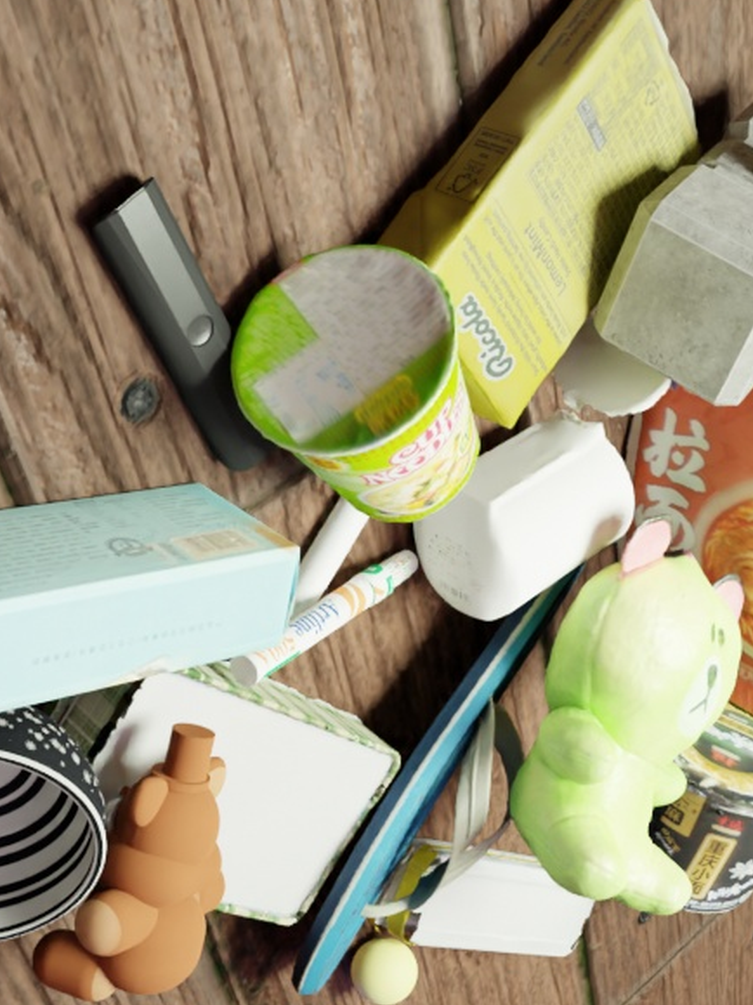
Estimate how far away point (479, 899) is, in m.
1.004
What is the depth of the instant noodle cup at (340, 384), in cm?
70.2
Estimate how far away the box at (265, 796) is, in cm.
77.5
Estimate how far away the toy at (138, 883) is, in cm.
69.6
